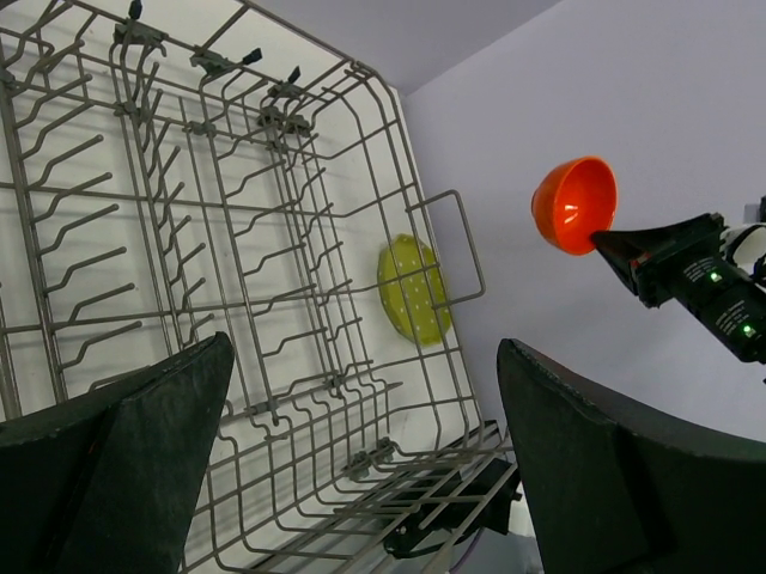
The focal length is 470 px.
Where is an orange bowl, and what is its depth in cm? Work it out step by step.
Location: (576, 197)
Edges: (548, 242), (605, 163)
Apparent size = sqrt((605 - 548)^2 + (242 - 163)^2) = 97 px
Physical size ≈ 10.5 cm
Depth = focal length * physical size / apparent size = 470 * 10.5 / 97 = 50.9 cm
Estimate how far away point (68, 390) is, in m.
0.357
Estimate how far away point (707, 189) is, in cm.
71.3
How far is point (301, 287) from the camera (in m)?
0.582
